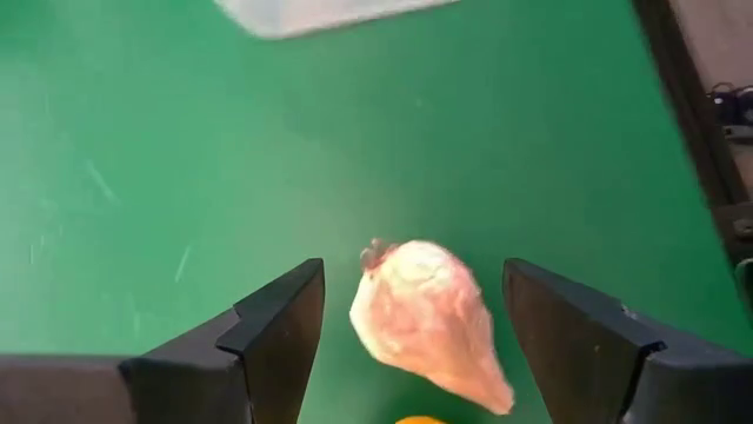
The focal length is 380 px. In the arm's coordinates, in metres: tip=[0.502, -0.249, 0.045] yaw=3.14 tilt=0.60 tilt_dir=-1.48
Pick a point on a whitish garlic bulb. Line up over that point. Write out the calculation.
Whitish garlic bulb: at (419, 312)
Spot straight below the gripper: (414, 282)
Offset right in the image ≈ 0.001 m
Offset up in the image ≈ -0.008 m
Image right, in the arm's axes = (cos(yaw), sin(yaw)) = (cos(3.14), sin(3.14)) = (-1.000, 0.002)
Image up, in the arm's axes = (-sin(yaw), cos(yaw)) = (-0.002, -1.000)
Move = offset right · image right + offset up · image up = 0.001 · (-1.000, 0.002) + (-0.008) · (-0.002, -1.000) = (-0.001, 0.008) m
Goal = tip + move = (0.502, -0.249) + (-0.001, 0.008) = (0.501, -0.241) m
Distance to move = √((-0.001)² + 0.008²) = 0.008 m
Lined up before moving (within 0.02 m)? 0.008 < 0.02, so yes
